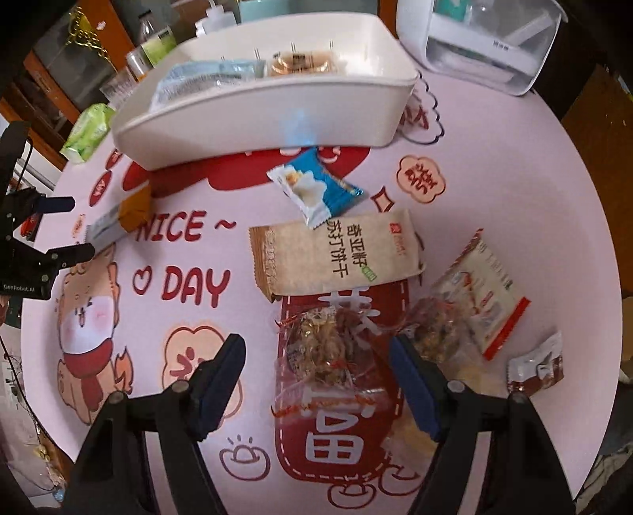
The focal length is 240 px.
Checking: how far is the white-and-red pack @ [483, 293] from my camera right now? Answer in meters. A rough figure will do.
About 0.15 m.
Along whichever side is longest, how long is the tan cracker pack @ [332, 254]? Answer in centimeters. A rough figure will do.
About 13 cm.
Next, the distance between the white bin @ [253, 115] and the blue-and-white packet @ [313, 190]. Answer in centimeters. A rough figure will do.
About 9 cm.
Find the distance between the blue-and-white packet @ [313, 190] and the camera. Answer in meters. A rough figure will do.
About 0.17 m.
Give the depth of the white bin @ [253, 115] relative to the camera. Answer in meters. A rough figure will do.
About 0.16 m.
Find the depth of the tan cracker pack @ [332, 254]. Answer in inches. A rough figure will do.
About 7 in.
